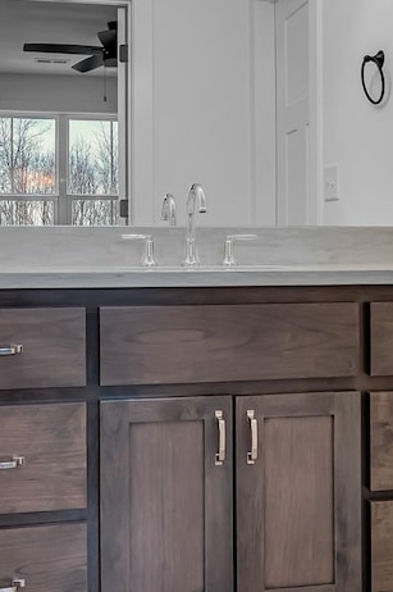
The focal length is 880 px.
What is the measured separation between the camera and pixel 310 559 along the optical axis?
190 cm

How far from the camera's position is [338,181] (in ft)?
8.00

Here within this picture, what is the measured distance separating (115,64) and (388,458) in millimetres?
1207

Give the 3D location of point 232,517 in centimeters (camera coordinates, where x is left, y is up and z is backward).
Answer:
(-7, -45, -186)

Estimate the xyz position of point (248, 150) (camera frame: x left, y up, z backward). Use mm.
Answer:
(-144, 399, -2388)

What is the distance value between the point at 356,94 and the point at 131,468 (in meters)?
1.26

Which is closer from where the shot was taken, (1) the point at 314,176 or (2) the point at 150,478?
(2) the point at 150,478

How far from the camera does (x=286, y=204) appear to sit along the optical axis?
2413 mm

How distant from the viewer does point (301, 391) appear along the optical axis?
1889 mm

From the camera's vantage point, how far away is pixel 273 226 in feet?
7.89

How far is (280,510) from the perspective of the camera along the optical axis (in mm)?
1881

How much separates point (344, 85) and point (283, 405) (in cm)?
103

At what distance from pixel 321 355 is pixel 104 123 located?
87 cm

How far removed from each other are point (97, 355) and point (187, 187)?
72 centimetres

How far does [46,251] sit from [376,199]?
934 millimetres

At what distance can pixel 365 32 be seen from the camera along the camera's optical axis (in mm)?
2447

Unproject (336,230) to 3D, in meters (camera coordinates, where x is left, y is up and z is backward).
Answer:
(-0.39, 0.18, -2.44)

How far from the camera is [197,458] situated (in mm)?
1838

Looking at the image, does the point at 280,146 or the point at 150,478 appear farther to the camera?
the point at 280,146

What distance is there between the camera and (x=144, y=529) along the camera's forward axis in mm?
1818
